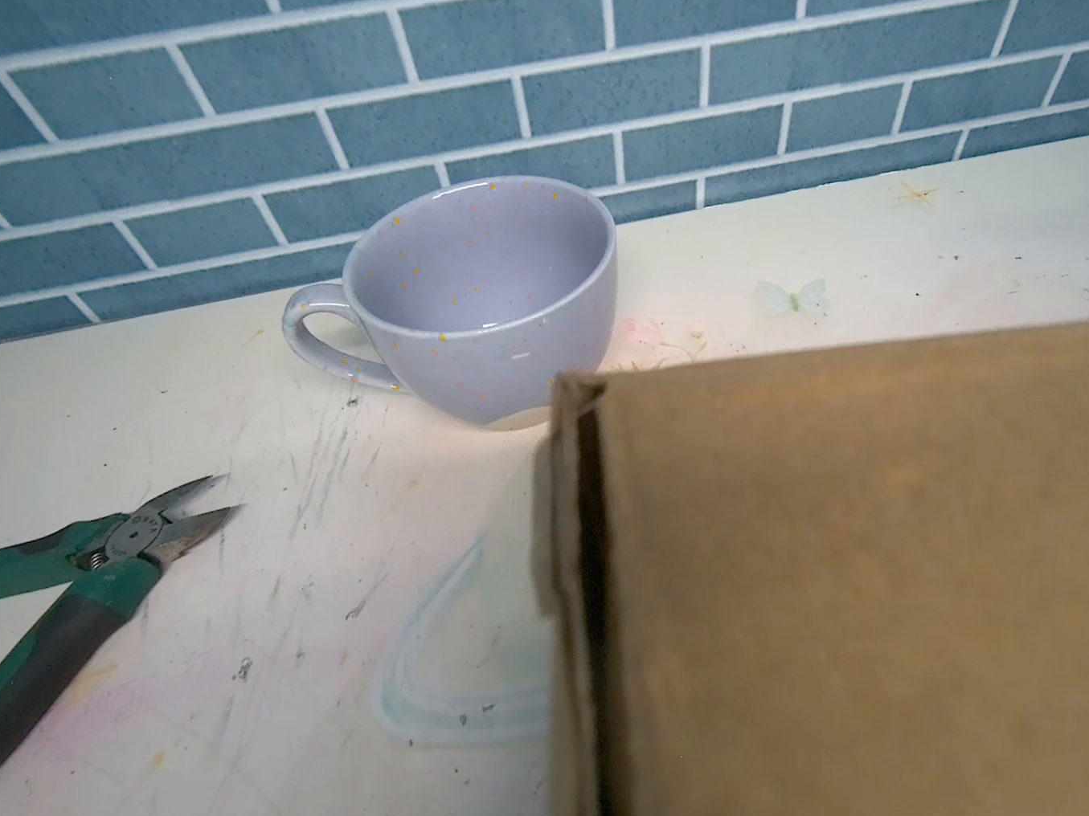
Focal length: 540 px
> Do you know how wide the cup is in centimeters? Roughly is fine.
Around 12 centimeters, I'd say.
